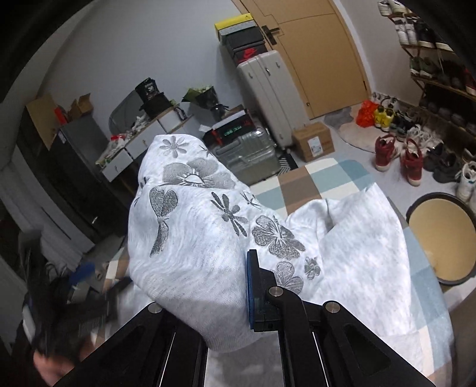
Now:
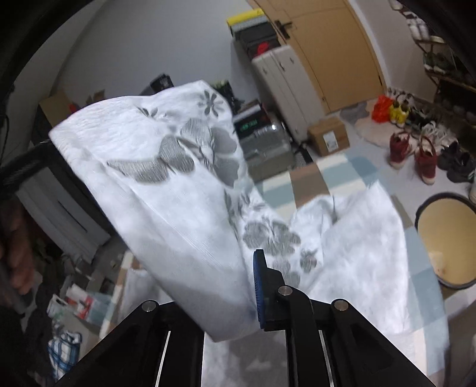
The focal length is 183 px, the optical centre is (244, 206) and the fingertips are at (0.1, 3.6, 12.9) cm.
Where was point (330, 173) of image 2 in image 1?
[321, 177]
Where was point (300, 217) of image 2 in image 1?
[293, 221]
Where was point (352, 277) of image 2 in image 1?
[353, 282]
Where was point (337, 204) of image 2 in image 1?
[331, 207]
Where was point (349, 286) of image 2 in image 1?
[350, 290]
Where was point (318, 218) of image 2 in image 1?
[312, 222]
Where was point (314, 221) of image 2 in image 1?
[308, 226]
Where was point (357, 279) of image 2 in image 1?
[358, 283]
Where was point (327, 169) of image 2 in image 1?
[317, 172]
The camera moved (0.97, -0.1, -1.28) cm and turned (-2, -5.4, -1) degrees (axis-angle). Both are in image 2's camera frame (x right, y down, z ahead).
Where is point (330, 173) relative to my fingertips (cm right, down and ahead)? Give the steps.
Same point in image 1: (321, 177)
Lens distortion: too large to triangulate
Depth by eye ≈ 30.5 cm
Right of the camera ≈ 15.7 cm
Down from the camera ≈ -6.0 cm
From the fingertips = (right, down, depth) − fingertips = (15.7, -6.0, 30.5) − (0.1, 3.6, 12.9) = (15.6, -9.6, 17.6) cm
Is that point where the fingertips would close? no
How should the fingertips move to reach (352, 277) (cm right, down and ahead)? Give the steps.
Same point in image 1: (353, 282)
Lens distortion: large, but it mostly cancels out here
Corrected for the turn = (353, 282) rotated by (2, 5.4, 1) degrees = (375, 281)
Shift in x = 375 − 352 = 23 px
Pixels from centre = 375 − 244 = 131 px
Depth = (focal length × move right − pixels from centre × move ahead) / shift = (183 × 0.97 − 131 × (-1.28)) / 23 = (177.51 − (-167.68)) / 23 = 345.19 / 23 = 15.0 cm
Right of the camera ≈ 10.7 cm
Down from the camera ≈ 7.1 cm
From the fingertips = (right, down, depth) − fingertips = (10.7, 7.1, 15.0) − (0.1, 3.6, 12.9) = (10.6, 3.5, 2.1) cm
Is that point where the fingertips would close? no
